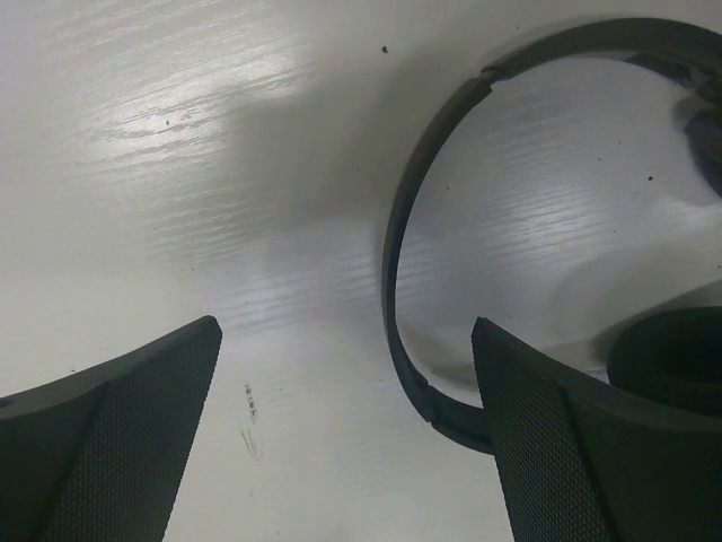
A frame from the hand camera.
Increasing the gripper's distance from the black headphones at (x=683, y=51) requires a lateral move to the left.
the way the earcup at (x=666, y=360) has to move sideways to be horizontally centred in the shot: left.
Sliding the black headphones at (x=683, y=51) over to the earcup at (x=666, y=360) would move it in the image in this vertical direction: down.
